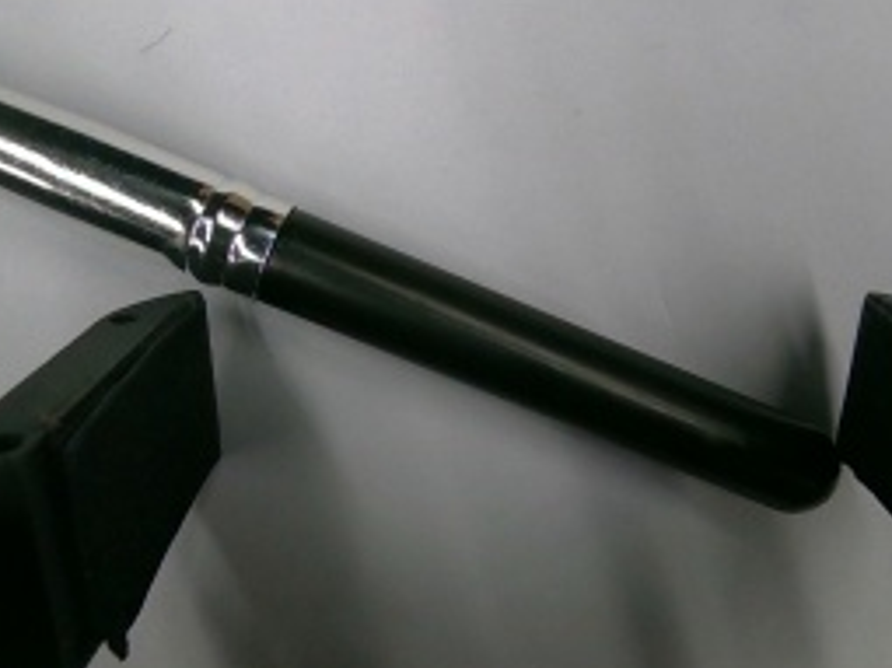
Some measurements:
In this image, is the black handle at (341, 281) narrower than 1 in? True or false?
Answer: True
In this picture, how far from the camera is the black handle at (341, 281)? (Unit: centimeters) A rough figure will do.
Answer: Roughly 9 cm
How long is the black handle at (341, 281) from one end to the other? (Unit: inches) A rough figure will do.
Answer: Roughly 3 in
